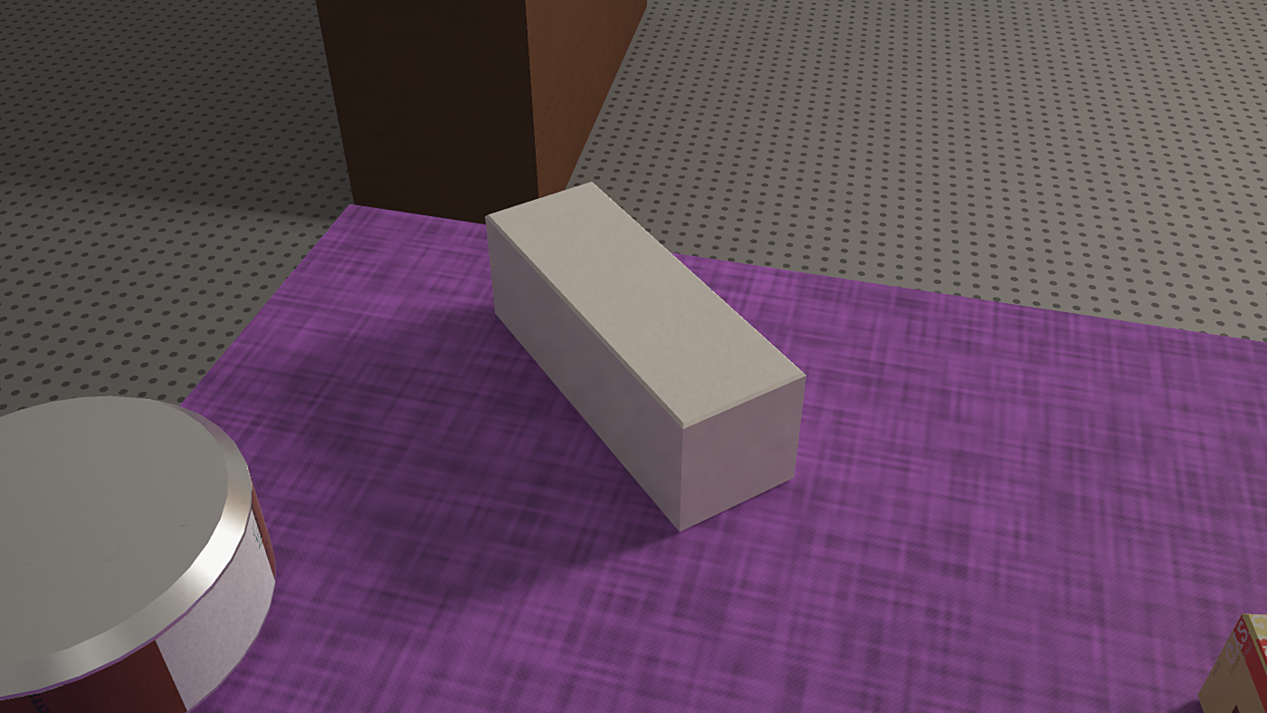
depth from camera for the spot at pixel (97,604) 9.0 in
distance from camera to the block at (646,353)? 11.2 in
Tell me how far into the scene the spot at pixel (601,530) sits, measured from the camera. 11.4 in
